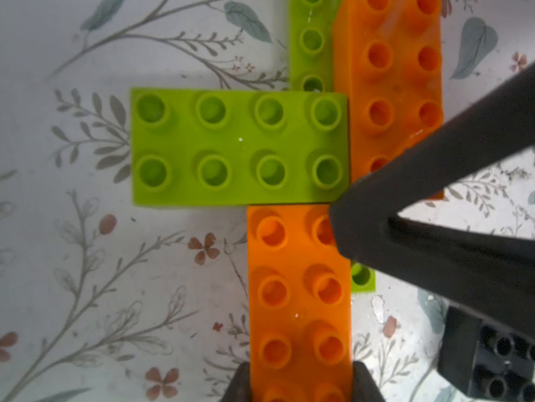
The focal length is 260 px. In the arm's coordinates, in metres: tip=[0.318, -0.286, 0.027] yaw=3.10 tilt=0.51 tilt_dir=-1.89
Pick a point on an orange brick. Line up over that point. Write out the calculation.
Orange brick: pixel (298, 271)
Going straight down, the gripper lands at: (305, 375)
Offset right in the image ≈ -0.005 m
Offset up in the image ≈ 0.037 m
Image right, in the arm's axes = (cos(yaw), sin(yaw)) = (cos(3.10), sin(3.10)) = (-0.999, 0.042)
Image up, in the arm's axes = (-sin(yaw), cos(yaw)) = (-0.042, -0.999)
Move = offset right × image right + offset up × image up = -0.005 × (-0.999, 0.042) + 0.037 × (-0.042, -0.999) = (0.003, -0.037) m
Target = tip + move = (0.318, -0.286) + (0.003, -0.037) = (0.321, -0.323) m
Length of the move = √(0.003² + (-0.037)²) = 0.037 m
Lined up before the move (within 0.02 m)? 0.037 ≥ 0.02, so no
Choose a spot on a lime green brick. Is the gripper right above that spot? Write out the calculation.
Lime green brick: pixel (225, 147)
Going straight down, the gripper lands at: (305, 375)
Offset right in the image ≈ -0.027 m
Offset up in the image ≈ 0.073 m
Image right, in the arm's axes = (cos(yaw), sin(yaw)) = (cos(3.10), sin(3.10)) = (-0.999, 0.042)
Image up, in the arm's axes = (-sin(yaw), cos(yaw)) = (-0.042, -0.999)
Move = offset right × image right + offset up × image up = -0.027 × (-0.999, 0.042) + 0.073 × (-0.042, -0.999) = (0.024, -0.074) m
Target = tip + move = (0.318, -0.286) + (0.024, -0.074) = (0.342, -0.360) m
Length of the move = √(0.024² + (-0.074)²) = 0.078 m
Lined up (within 0.02 m)? 0.078 ≥ 0.02, so no
